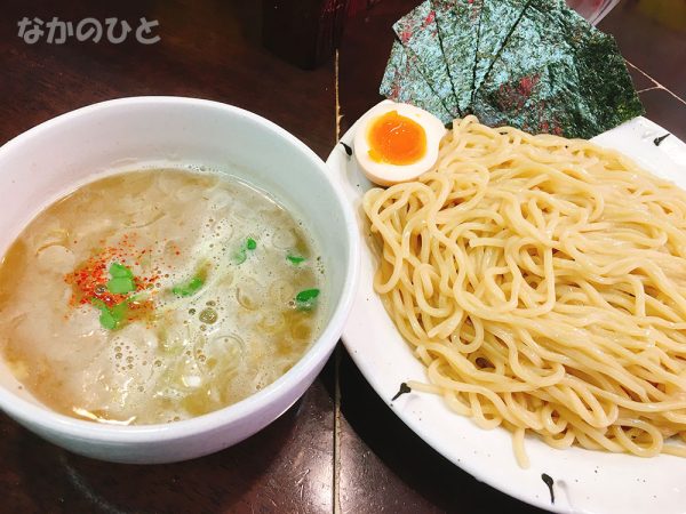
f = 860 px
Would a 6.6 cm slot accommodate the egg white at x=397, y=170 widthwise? Yes.
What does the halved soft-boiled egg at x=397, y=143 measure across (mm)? 43 mm.
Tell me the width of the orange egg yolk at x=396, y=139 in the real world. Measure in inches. 1.2 in.
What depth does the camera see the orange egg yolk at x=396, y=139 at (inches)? 17.6 in.
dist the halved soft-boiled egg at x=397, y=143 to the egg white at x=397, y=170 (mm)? 16 mm.
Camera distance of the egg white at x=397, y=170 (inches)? 17.5 in.
